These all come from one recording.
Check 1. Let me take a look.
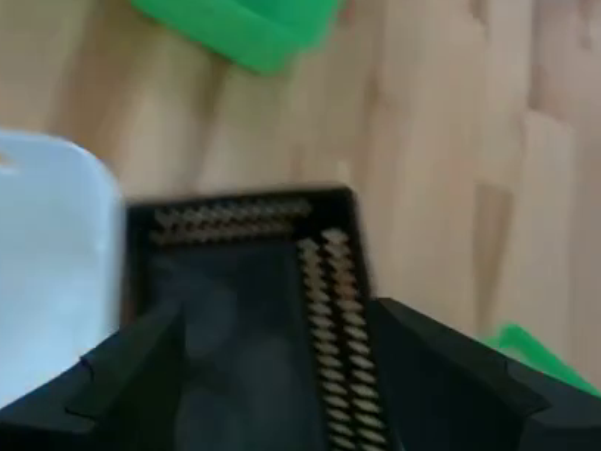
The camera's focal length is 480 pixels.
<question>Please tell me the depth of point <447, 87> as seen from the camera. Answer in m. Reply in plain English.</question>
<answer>Point <447, 87> sits about 0.358m away.</answer>
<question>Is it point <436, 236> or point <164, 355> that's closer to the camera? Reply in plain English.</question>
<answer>Point <164, 355>.</answer>
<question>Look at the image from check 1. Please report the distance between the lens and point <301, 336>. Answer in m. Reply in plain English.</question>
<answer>Maybe 0.273m.</answer>
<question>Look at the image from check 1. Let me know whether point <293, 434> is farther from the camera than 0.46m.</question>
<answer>Nope</answer>
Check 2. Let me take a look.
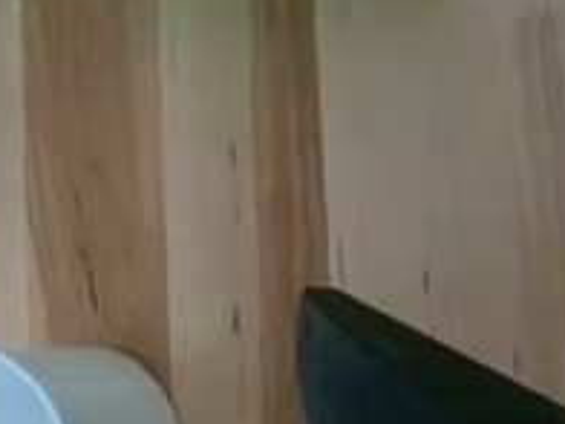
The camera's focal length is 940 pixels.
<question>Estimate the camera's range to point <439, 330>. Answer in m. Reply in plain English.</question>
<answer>The camera is 0.251m from point <439, 330>.</answer>
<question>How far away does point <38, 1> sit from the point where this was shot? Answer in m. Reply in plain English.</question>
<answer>Looks like 0.278m.</answer>
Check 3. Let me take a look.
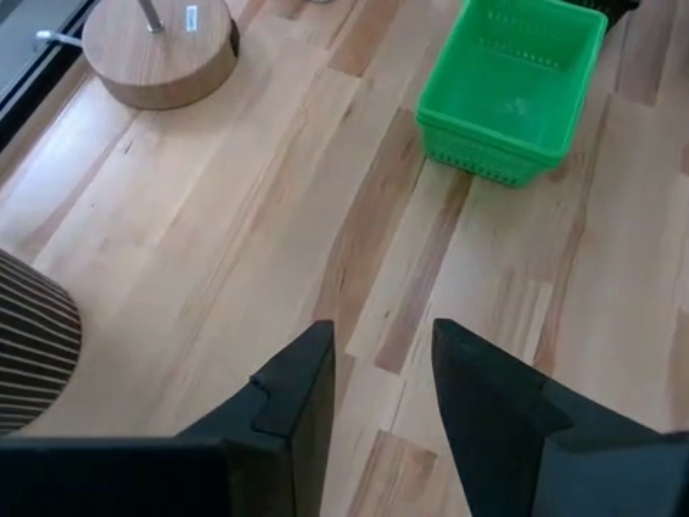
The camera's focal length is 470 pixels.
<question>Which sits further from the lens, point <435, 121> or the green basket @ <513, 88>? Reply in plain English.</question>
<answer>The green basket @ <513, 88> sits farther back.</answer>
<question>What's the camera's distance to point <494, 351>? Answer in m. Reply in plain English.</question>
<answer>Maybe 0.087m.</answer>
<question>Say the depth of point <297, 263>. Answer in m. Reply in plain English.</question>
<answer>I'd estimate 0.385m.</answer>
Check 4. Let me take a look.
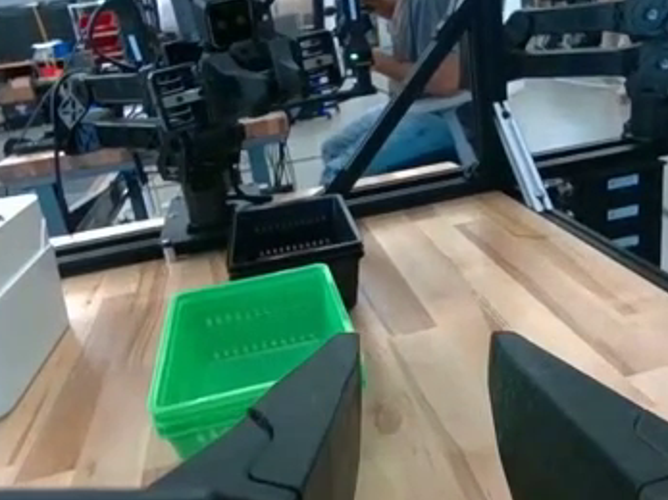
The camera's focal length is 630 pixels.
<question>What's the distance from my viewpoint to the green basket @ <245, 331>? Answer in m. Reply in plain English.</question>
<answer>0.474m or so.</answer>
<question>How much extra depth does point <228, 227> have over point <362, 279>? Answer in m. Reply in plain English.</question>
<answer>0.160m more distance.</answer>
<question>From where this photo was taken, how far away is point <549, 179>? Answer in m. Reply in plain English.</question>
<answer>It's about 0.862m away.</answer>
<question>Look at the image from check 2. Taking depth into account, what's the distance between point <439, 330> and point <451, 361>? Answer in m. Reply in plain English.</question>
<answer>I'd say 0.162m.</answer>
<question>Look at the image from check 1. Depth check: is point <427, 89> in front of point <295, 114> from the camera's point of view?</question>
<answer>Nope</answer>
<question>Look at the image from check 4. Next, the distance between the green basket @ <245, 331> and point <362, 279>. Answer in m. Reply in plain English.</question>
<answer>About 0.169m apart.</answer>
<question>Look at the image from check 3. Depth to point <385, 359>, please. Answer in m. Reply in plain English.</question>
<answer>Somewhere near 0.354m.</answer>
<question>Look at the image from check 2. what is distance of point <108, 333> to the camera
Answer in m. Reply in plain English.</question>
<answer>Roughly 0.270m.</answer>
